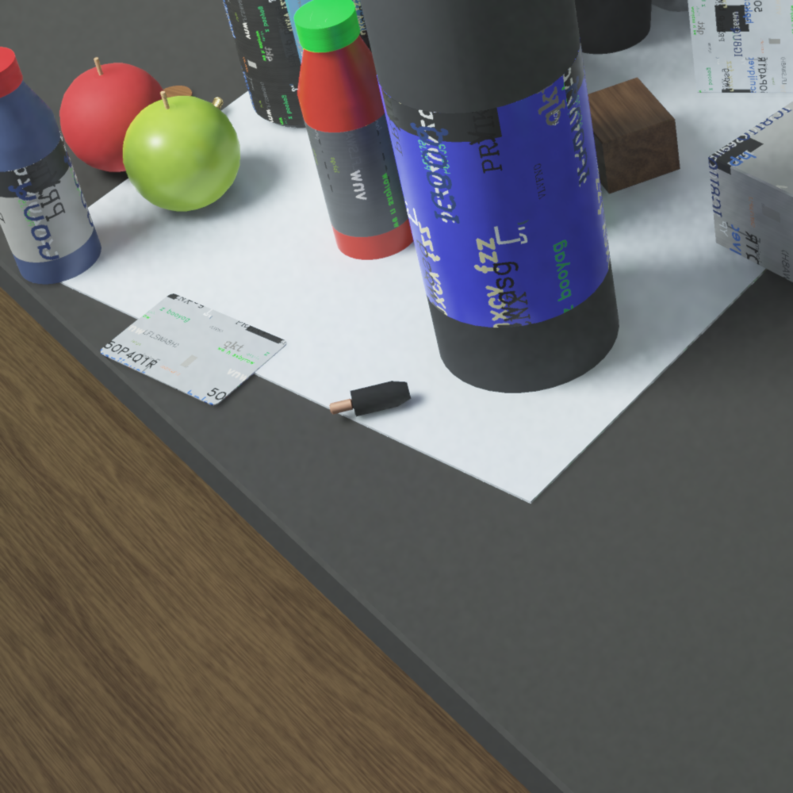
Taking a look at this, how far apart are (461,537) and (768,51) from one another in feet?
1.161

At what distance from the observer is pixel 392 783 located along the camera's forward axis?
151.3 centimetres

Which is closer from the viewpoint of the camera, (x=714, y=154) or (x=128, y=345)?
(x=714, y=154)

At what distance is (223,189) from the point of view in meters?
1.005

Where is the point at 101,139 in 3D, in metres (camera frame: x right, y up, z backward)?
(-0.165, 0.144, -1.029)

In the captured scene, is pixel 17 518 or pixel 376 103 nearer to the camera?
pixel 376 103

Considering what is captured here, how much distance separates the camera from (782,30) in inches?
38.32

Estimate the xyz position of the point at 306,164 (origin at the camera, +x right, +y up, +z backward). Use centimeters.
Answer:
(-5.1, 13.0, -103.5)

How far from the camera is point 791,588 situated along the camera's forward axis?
29.09 inches

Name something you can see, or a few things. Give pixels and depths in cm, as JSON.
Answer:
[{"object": "card", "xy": [193, 348], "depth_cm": 92.6}, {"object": "bottle", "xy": [350, 133], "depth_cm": 90.5}]

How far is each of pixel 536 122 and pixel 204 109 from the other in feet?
0.929

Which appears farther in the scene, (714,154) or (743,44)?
(743,44)

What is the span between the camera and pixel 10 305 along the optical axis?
212.7 centimetres

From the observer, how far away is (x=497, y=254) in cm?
80.3

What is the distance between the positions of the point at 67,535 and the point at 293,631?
0.286 meters

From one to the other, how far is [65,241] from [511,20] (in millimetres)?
340

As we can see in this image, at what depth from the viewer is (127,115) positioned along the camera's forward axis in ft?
3.367

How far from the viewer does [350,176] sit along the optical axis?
921mm
